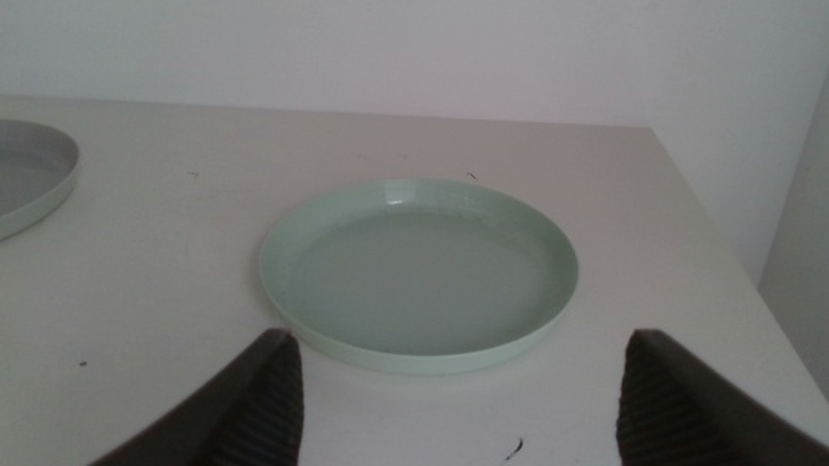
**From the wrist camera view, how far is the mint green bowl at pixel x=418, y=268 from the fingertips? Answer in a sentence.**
Measured at the fingertips, my distance to the mint green bowl is 31.1 cm.

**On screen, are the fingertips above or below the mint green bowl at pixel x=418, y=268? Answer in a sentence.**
In the 2D image, the fingertips are below the mint green bowl at pixel x=418, y=268.

